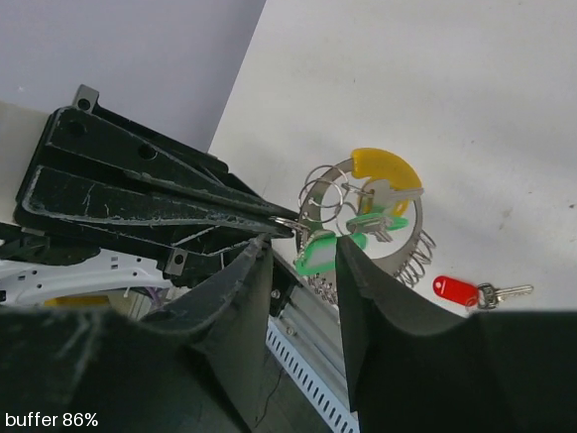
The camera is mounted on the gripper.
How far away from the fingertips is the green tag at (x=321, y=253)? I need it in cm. 4.5 cm.
